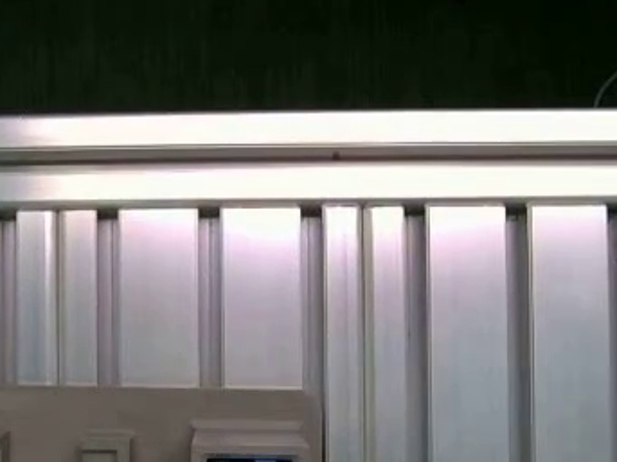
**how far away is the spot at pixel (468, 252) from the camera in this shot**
around 286 mm

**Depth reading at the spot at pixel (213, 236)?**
around 277 mm

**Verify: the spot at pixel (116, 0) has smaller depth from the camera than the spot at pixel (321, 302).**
no

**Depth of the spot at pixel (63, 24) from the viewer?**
around 1107 mm

